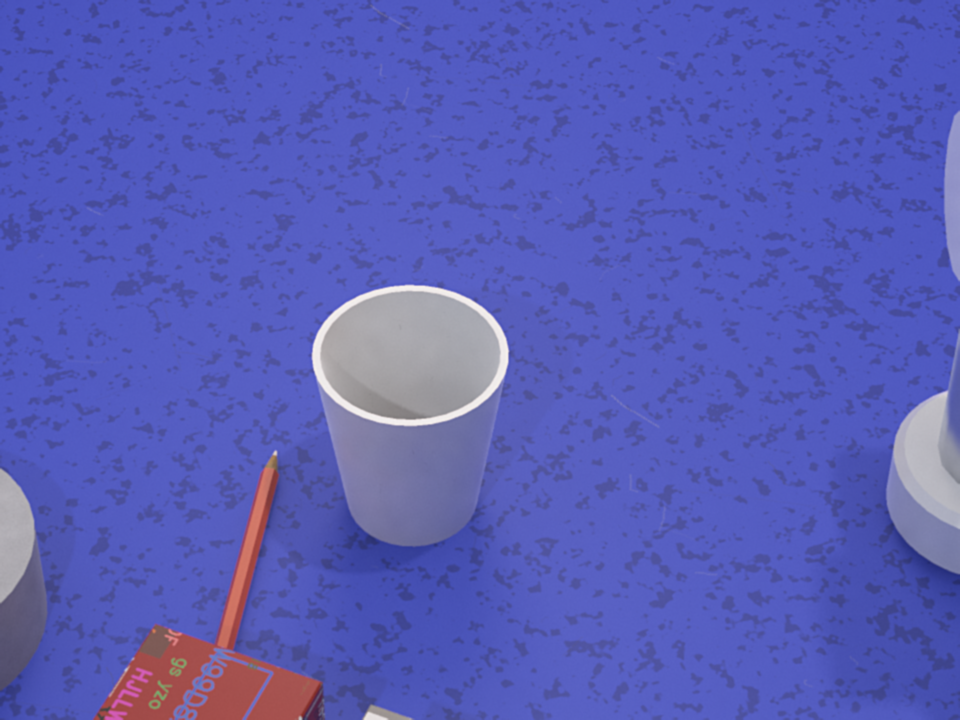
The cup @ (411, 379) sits 115.1cm from the camera.
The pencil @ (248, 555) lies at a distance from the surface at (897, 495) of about 27.2cm.
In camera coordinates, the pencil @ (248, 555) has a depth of 112.6cm.
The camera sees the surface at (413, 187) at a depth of 129.7cm.
